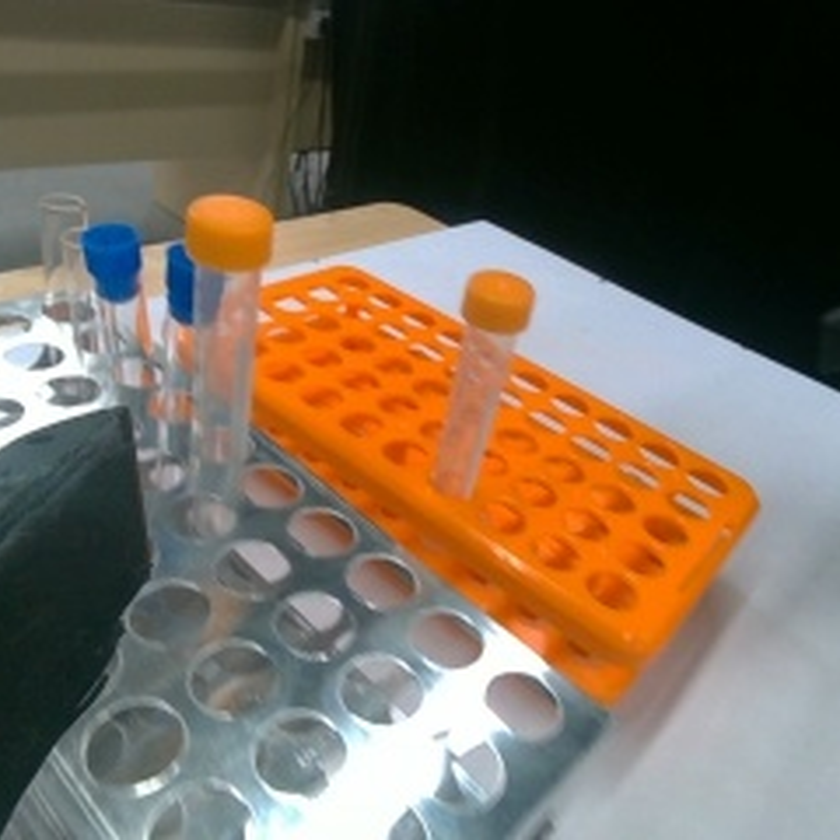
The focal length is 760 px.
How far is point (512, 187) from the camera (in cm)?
138.8
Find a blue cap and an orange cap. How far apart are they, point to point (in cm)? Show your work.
Blue cap: at (110, 239), depth ≈ 21.8 cm
Orange cap: at (229, 222), depth ≈ 17.8 cm
Gap in the image plane ≈ 4.6 cm
Depth gap = 21.8 − 17.8 = 4.0 cm
Straight-line distance = √(gap in the image plane² + depth gap²) = √(4.6² + 4.0²) = 6.1 cm
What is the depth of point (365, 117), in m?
1.425
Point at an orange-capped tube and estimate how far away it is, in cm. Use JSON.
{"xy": [502, 292], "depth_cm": 22.4}
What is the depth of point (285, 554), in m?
0.199
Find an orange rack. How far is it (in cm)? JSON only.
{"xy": [593, 533], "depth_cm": 27.8}
